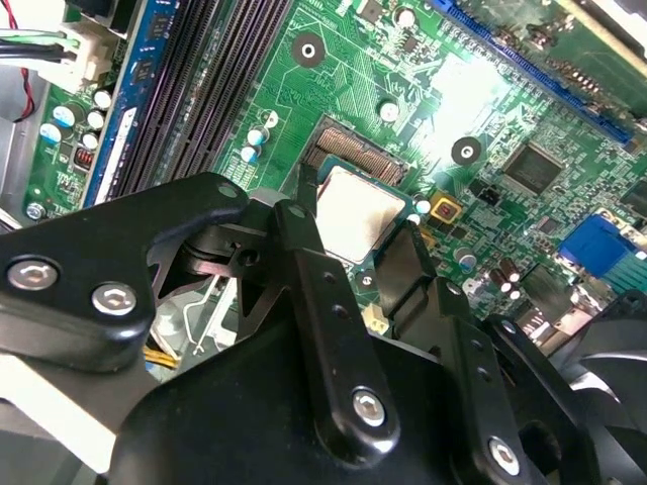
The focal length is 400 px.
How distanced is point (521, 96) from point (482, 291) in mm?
94

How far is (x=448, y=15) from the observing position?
133 mm

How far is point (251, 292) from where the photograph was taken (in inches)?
4.39

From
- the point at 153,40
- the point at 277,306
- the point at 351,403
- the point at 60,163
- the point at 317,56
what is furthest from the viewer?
the point at 60,163

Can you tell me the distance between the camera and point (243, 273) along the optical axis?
0.110 meters

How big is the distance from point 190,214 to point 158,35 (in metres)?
0.074

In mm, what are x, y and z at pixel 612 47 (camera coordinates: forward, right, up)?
(82, 60, 40)

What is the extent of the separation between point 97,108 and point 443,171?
13.8 cm

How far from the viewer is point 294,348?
75mm

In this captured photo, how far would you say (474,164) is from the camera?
0.168 m

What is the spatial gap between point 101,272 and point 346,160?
116 mm

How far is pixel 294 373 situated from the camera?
0.070 metres

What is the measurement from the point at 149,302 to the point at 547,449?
9.7 cm

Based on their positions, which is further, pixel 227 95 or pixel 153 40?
pixel 227 95

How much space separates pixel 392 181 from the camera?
6.69 inches

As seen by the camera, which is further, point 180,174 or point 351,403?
point 180,174

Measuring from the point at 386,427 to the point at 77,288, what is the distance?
53 millimetres

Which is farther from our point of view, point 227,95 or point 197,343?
point 197,343

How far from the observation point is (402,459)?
0.066 meters

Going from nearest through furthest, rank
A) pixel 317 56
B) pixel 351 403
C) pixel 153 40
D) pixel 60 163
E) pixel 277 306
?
1. pixel 351 403
2. pixel 277 306
3. pixel 153 40
4. pixel 317 56
5. pixel 60 163

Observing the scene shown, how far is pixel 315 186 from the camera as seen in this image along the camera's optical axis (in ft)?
0.447

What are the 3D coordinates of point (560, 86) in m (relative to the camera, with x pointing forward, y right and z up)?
(0.141, 0.085, 0.055)

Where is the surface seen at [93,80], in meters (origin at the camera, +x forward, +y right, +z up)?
(0.136, -0.079, 0.055)
